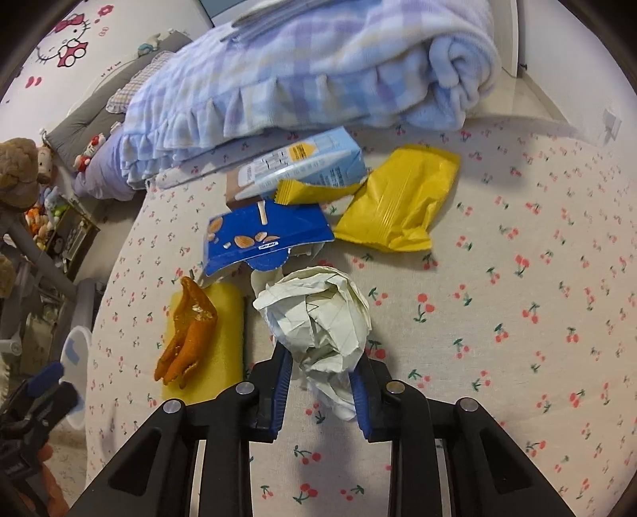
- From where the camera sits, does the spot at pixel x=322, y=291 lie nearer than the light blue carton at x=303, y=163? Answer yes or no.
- Yes
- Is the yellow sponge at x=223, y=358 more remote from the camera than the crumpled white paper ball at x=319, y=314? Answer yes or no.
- Yes
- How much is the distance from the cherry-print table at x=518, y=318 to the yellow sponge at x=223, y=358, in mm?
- ~191 mm
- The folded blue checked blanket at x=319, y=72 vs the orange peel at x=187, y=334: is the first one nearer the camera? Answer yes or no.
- No
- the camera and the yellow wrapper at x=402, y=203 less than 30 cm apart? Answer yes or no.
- Yes
